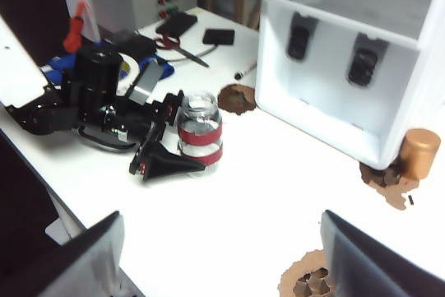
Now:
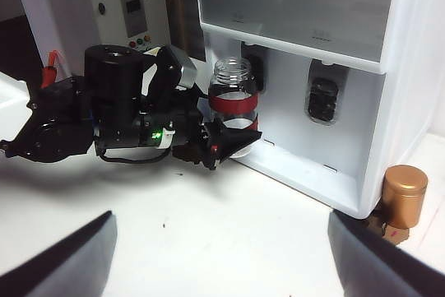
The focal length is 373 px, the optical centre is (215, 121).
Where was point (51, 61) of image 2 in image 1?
[78, 12]
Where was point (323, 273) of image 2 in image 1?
[346, 207]
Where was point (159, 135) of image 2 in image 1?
moved
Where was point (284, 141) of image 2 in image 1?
[318, 102]
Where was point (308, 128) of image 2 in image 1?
[344, 91]
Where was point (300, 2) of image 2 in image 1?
out of view
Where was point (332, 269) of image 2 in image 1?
[353, 205]
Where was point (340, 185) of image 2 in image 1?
[365, 142]
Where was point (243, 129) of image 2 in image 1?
moved
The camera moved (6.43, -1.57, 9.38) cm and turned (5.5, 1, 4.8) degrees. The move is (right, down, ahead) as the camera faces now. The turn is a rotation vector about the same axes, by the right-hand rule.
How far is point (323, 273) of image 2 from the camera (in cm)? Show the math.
In image 1: (346, 207)
Lens distortion: small
With the camera's turn undone = (346, 207) rotated by (-5.5, -1, -4.8) degrees = (350, 234)
Disparity in y = 234 − 273 = -39 px
Pixels from centre = 234 − 121 = 113 px
Depth = (focal length × move down − pixels from centre × move ahead) / disparity = (373 × (-1.57) − 113 × 9.38) / (-39) = (-585.61 − 1059.94) / (-39) = -1645.55 / (-39) = 42.2 cm
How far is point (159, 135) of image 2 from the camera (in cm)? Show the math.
In image 1: it moved, so can't triangulate
Depth ≈ 44.7 cm
